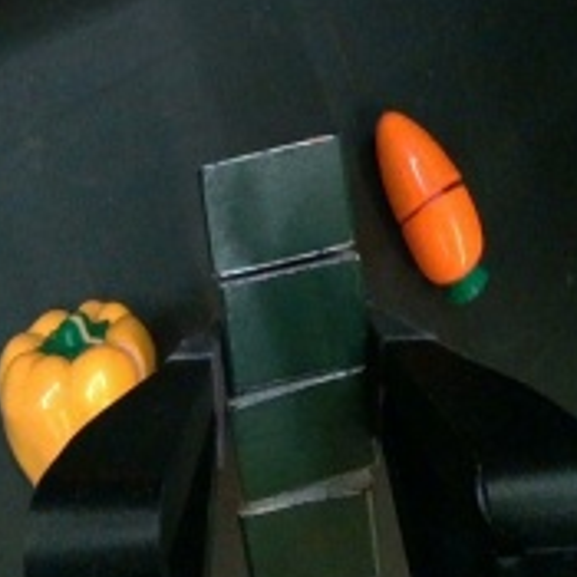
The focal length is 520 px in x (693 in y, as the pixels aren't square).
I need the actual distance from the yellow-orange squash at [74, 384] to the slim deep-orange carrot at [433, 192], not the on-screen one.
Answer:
approx. 17.8 centimeters
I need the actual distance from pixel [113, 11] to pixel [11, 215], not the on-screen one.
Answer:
approx. 7.7 centimeters
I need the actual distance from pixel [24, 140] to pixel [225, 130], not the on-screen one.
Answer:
approx. 8.5 centimeters
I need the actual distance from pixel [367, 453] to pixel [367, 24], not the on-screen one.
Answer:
approx. 20.1 centimeters
